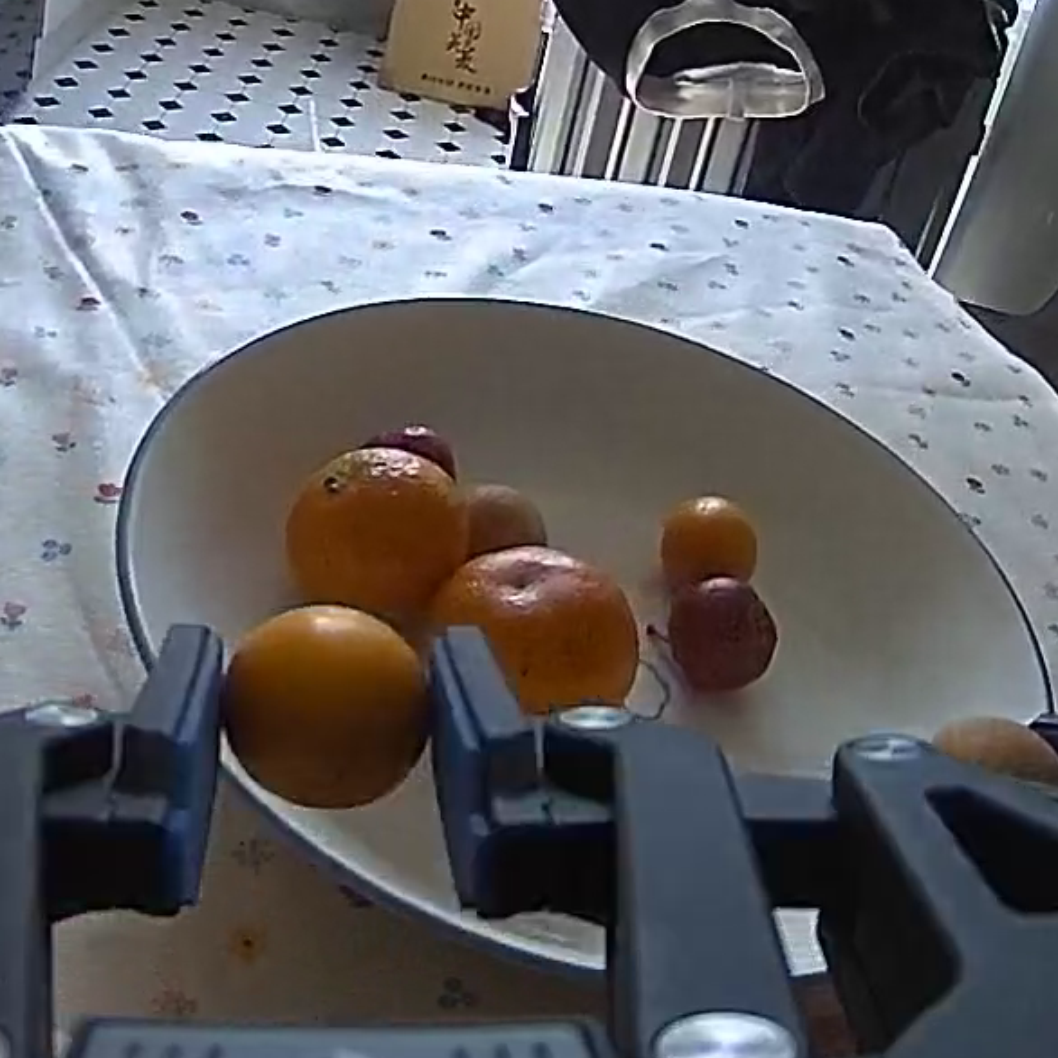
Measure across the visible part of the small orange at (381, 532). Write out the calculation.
True size: about 3.8 cm
Edge pixels: (286, 532), (466, 532)
Size in the image = 466 - 286 = 180 px
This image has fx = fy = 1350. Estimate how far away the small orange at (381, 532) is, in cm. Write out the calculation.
Depth = focal length * true size / size in the image = 1350 * 3.8 / 180 = 28.5 cm
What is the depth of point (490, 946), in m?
0.192
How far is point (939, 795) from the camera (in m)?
0.085
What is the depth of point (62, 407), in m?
0.350
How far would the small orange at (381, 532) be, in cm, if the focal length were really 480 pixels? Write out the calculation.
Depth = focal length * true size / size in the image = 480 * 3.8 / 180 = 10.1 cm
